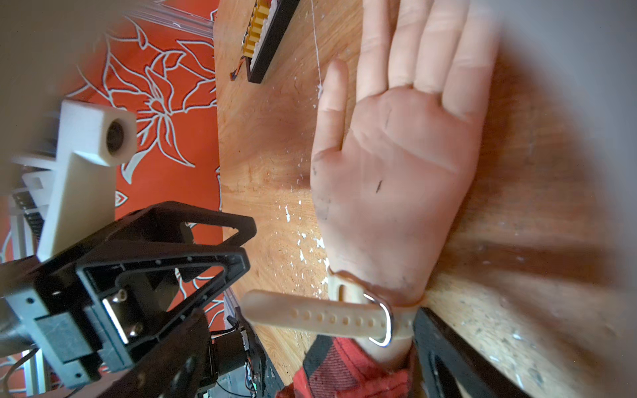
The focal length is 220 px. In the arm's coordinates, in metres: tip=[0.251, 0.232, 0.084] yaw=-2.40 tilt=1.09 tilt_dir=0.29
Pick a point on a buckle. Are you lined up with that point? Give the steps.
Buckle: at (388, 316)
Where the gripper would land if it went straight down: (330, 314)
Gap right in the image ~ 0.011 m
Gap up in the image ~ -0.003 m
Image right, in the arm's axes = (cos(yaw), sin(yaw)) = (cos(-2.40), sin(-2.40)) = (-0.737, -0.675)
Image up, in the arm's axes = (-sin(yaw), cos(yaw)) = (0.675, -0.737)
Move = gap right * image right + gap up * image up = 0.011 * (-0.737, -0.675) + (-0.003) * (0.675, -0.737) = (-0.010, -0.005) m
New position = tip + move = (0.251, 0.232) + (-0.010, -0.005) = (0.241, 0.227) m
Distance to move = sqrt((-0.010)**2 + (-0.005)**2) = 0.011 m
Lined up (within 0.02 m)? 0.011 < 0.02, so yes
